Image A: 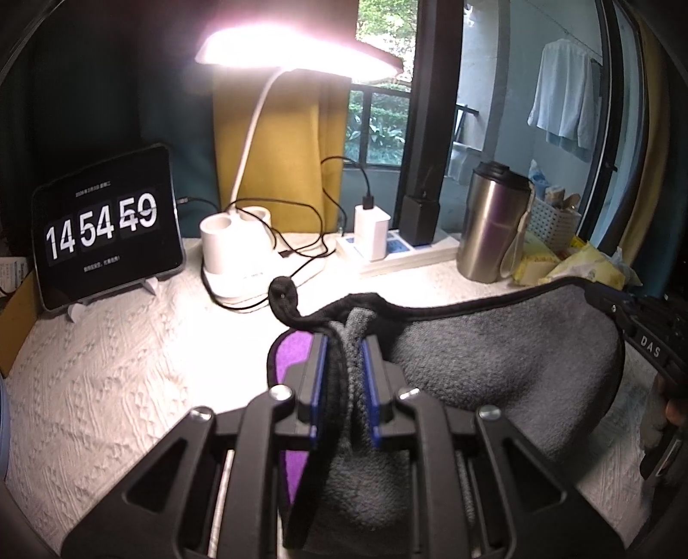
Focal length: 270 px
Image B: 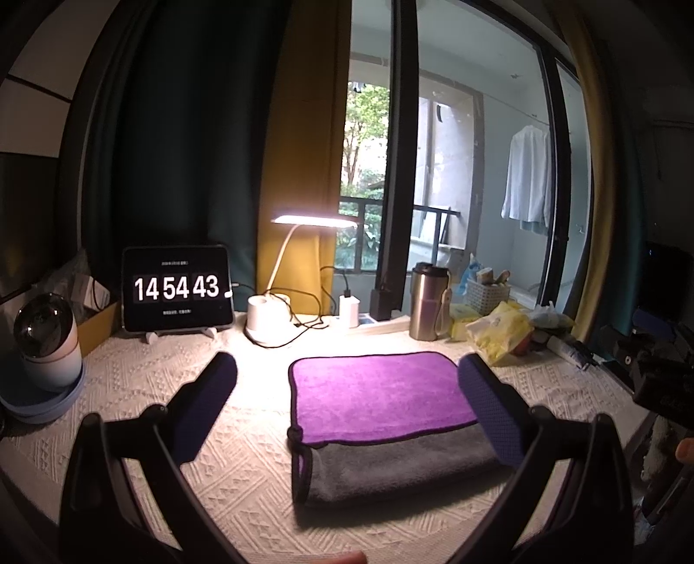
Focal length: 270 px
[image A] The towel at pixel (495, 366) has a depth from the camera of 13.6 cm.
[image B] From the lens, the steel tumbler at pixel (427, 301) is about 54.2 cm away.
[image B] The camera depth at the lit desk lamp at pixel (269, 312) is 52.4 cm.
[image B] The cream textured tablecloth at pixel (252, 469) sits 21.8 cm from the camera.
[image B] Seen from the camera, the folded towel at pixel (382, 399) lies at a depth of 35.6 cm.
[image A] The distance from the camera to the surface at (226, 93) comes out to 23.3 cm.
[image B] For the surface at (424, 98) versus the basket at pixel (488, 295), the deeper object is the surface at (424, 98).
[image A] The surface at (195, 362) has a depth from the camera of 21.1 cm.
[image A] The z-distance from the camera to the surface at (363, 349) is 11.2 cm.
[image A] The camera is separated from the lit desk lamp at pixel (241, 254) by 30.1 cm.
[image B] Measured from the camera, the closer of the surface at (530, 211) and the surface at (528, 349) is the surface at (528, 349).
